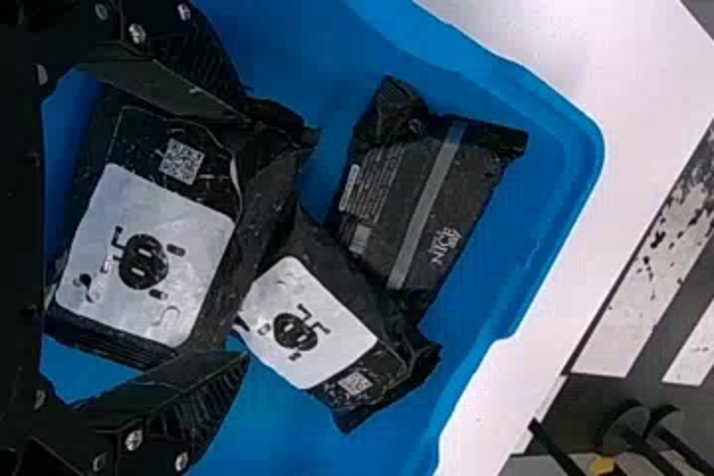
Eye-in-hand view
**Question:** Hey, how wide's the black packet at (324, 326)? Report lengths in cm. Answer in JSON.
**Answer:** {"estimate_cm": 6.7}

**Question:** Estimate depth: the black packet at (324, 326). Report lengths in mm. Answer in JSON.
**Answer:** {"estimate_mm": 214}

